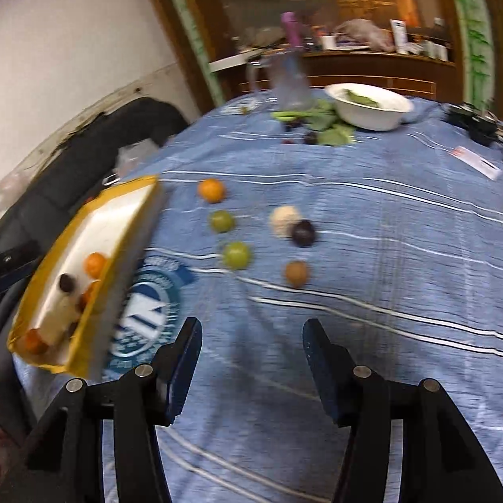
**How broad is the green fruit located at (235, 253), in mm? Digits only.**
25

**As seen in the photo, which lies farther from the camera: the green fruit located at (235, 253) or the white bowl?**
white bowl

